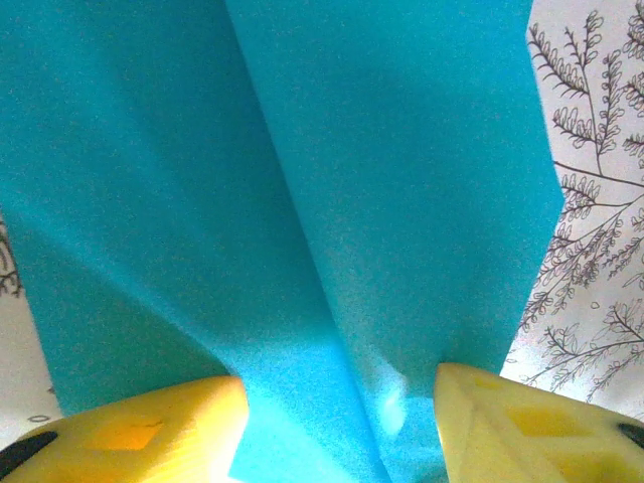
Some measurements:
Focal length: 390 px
**Would point (25, 234) be more than 1 inch from the camera in this shot?
A. No
B. Yes**
B

**Would point (429, 426) be more than 8 inches from the camera in this shot?
A. No
B. Yes**
A

**Would point (259, 31) be more than 4 inches from the camera in this shot?
A. No
B. Yes**
A

**Would point (256, 130) be more than 1 inch from the camera in this shot?
A. Yes
B. No**
A

**Would point (46, 305) be more than 6 inches from the camera in this shot?
A. Yes
B. No**
B

**Would point (320, 160) be more than 5.1 inches from the camera in this shot?
A. Yes
B. No**
B

**Determine the distance from point (256, 130) to point (320, 160).
A. 0.5 inches
B. 1.2 inches**
A

